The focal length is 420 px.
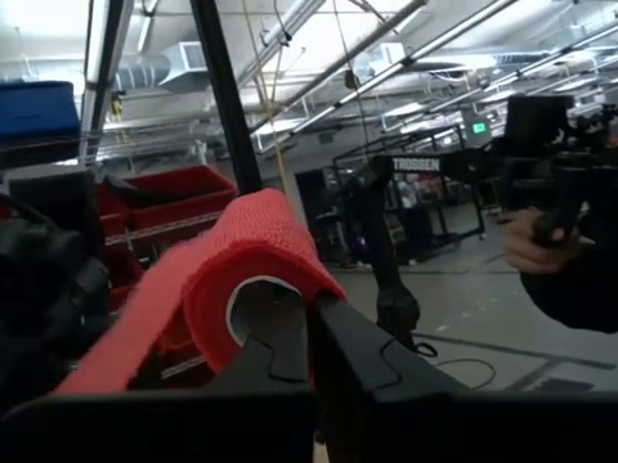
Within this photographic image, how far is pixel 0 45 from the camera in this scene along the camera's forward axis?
3000 mm

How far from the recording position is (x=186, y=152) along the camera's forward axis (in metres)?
4.47

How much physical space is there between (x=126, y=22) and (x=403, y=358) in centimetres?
245.1

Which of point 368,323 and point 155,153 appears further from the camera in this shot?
point 155,153

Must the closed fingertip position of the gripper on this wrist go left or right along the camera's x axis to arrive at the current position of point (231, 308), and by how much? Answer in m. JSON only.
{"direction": "left", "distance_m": 0.020}

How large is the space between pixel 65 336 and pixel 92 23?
7.516ft

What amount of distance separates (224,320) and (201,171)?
7.394 feet

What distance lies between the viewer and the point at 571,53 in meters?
5.08

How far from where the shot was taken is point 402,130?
5.56 m

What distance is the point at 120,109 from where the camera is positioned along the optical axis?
4.07 m

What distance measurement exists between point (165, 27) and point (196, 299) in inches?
155.48

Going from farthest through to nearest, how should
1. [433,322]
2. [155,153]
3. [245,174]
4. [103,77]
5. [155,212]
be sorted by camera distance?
[155,153] → [433,322] → [103,77] → [155,212] → [245,174]

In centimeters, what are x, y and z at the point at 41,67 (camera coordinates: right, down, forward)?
(-221.5, -136.2, 326.4)

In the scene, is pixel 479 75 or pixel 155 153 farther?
pixel 479 75

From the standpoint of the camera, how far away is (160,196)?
1981 millimetres

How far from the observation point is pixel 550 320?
2.97 metres

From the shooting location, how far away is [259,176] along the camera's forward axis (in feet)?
2.35

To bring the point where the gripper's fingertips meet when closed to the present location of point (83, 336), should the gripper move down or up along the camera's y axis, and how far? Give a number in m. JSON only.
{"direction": "down", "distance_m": 0.047}

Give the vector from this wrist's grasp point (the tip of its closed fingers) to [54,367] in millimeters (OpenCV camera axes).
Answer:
(-151, 60, 122)

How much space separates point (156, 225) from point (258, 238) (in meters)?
1.94

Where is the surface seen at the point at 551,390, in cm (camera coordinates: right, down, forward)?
(118.1, 77.9, 211.3)

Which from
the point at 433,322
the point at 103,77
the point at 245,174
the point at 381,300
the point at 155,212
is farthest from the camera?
the point at 433,322

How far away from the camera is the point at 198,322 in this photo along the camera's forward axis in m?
0.10

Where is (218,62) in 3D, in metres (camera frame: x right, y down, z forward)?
(-0.155, -0.287, 0.696)

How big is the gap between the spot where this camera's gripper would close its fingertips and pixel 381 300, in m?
0.77

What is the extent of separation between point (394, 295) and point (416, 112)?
5.11 m

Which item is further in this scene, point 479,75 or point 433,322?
point 479,75
